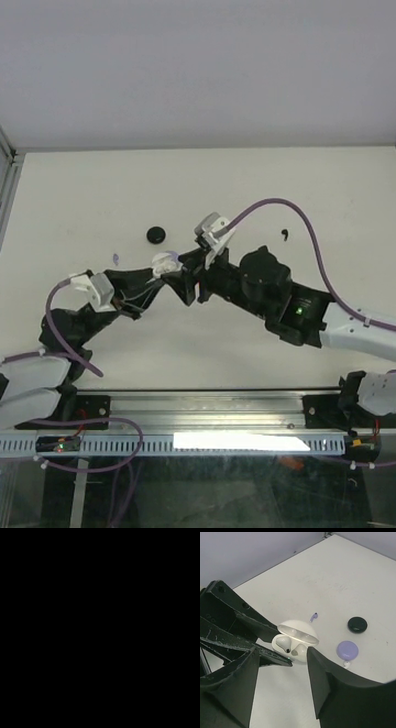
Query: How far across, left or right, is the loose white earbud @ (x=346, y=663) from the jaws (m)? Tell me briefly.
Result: Just about 0.148 m right.
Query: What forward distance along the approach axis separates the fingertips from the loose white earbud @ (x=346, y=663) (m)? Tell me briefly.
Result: 0.098 m in the pointing direction.
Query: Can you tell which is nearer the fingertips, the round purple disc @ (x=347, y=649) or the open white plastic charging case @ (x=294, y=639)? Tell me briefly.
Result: It's the open white plastic charging case that's closer.
